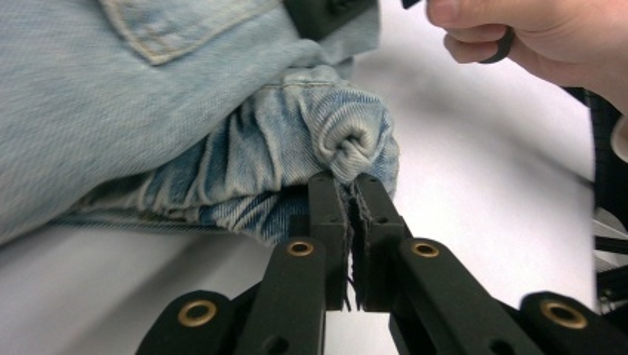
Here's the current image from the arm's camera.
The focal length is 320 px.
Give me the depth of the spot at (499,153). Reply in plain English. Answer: The spot at (499,153) has a depth from the camera of 25.4 cm.
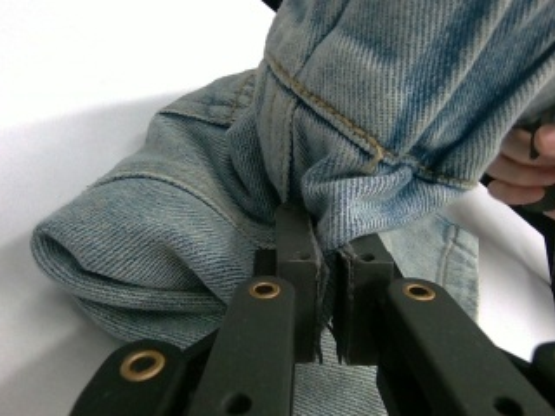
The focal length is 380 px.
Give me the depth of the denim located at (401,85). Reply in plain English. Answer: The denim located at (401,85) has a depth from the camera of 8.2 cm.
